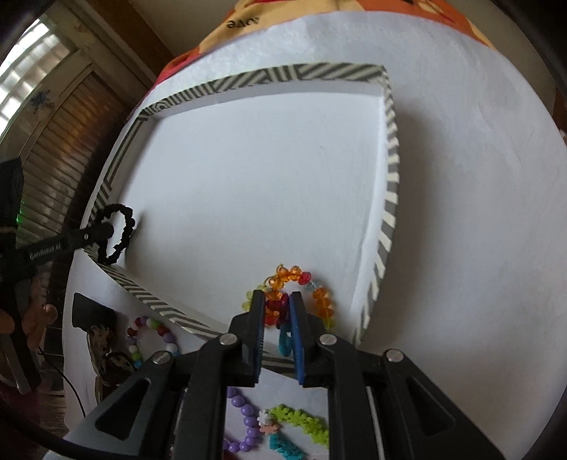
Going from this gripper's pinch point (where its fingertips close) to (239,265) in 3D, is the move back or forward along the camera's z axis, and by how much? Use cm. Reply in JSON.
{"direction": "forward", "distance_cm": 2.6}

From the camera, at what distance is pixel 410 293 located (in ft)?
0.372

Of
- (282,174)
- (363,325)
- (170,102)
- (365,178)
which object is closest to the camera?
(363,325)

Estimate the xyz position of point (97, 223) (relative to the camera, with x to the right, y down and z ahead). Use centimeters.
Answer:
(-20.7, -2.1, 19.2)

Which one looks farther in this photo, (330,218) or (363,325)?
(330,218)

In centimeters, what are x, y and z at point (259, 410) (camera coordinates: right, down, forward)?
(-1.0, 11.7, 11.7)

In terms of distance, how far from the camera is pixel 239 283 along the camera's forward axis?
0.496ft

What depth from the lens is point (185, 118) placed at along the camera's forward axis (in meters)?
0.245

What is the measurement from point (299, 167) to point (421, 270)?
0.117m

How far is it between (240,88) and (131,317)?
267mm

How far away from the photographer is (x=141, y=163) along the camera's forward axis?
254 mm

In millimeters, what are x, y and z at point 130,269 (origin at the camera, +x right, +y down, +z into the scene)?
(-159, 31, 202)

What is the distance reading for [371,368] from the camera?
0.208 ft

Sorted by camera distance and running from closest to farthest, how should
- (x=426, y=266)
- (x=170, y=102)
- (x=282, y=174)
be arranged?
(x=426, y=266) < (x=282, y=174) < (x=170, y=102)

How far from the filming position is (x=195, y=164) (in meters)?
0.206

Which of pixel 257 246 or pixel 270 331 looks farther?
pixel 257 246

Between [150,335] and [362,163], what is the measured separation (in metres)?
0.234

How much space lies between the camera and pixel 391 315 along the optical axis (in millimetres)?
114

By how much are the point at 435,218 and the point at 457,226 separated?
0.020 metres

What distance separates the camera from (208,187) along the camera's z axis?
7.44 inches

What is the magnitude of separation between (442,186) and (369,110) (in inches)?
3.59

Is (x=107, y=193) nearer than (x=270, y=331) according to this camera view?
No

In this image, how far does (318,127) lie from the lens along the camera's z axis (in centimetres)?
16.7

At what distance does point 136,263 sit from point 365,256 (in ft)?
0.712

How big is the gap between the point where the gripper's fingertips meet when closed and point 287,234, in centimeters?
4.7

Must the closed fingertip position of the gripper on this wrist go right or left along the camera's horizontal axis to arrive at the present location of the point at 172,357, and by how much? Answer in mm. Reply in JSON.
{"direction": "left", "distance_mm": 37}

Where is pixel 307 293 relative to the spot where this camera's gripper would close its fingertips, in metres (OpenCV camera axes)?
(0.020, -0.004, 0.003)
